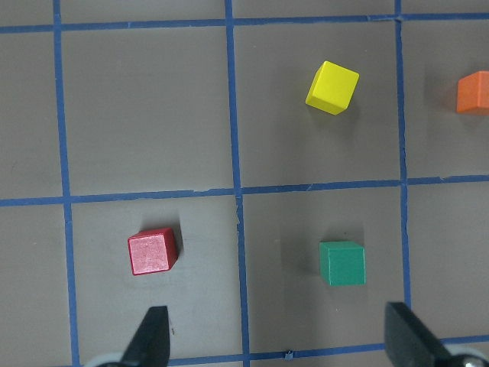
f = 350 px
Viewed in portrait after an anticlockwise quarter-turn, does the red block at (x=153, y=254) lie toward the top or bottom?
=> bottom
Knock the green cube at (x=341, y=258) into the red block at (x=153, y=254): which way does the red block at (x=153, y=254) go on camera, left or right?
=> left
